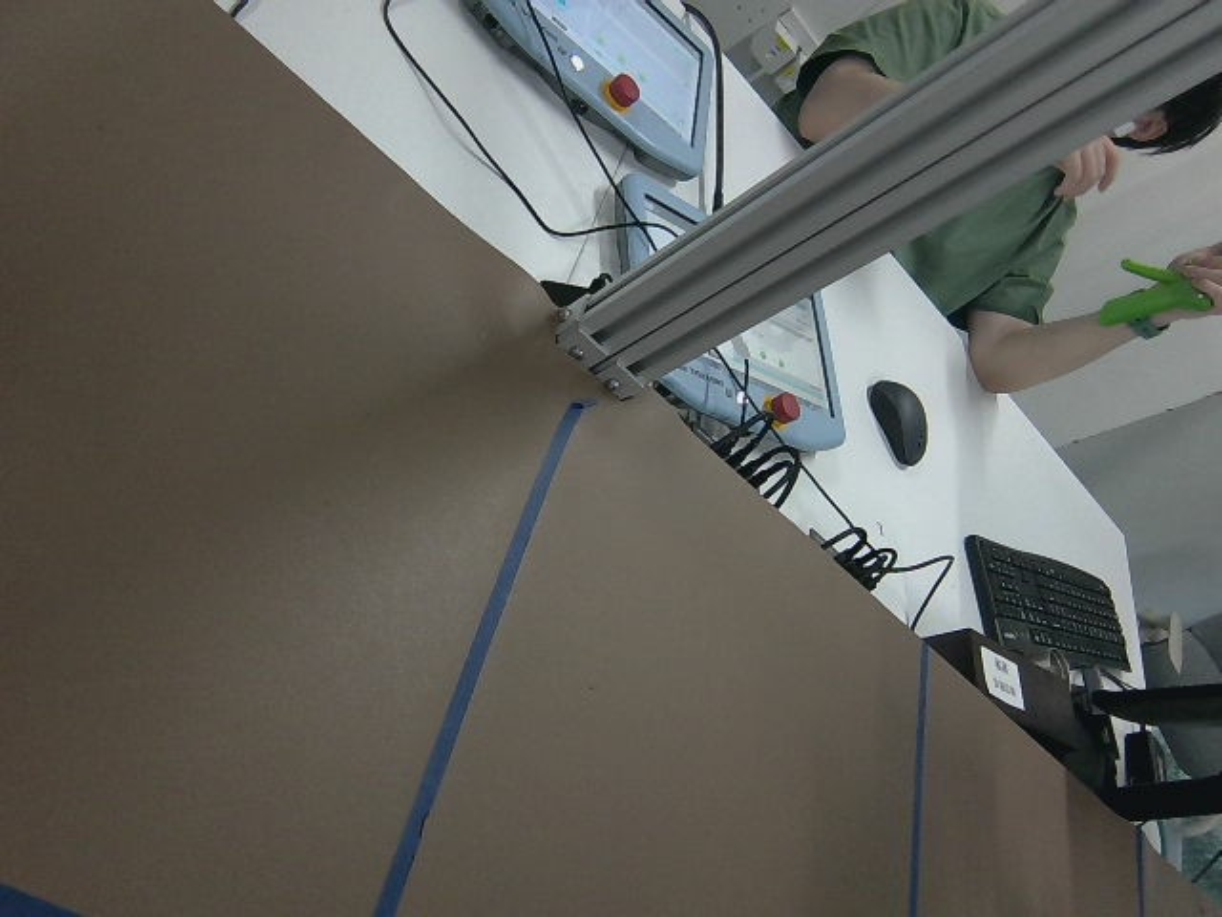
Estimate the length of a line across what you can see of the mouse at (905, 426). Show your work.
True span: about 10.4 cm
Opposite edges: (883, 381), (921, 458)
Span in the image = sqrt((921 - 883)^2 + (458 - 381)^2) = 86 px
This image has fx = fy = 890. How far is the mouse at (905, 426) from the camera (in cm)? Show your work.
Distance = focal length * true span / span in the image = 890 * 10.4 / 86 = 107.6 cm
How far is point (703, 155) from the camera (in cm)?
92.9
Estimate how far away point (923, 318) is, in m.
1.277
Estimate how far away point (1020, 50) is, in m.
0.365
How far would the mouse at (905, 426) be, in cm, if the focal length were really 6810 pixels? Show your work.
Distance = focal length * true span / span in the image = 6810 * 10.4 / 86 = 823.5 cm
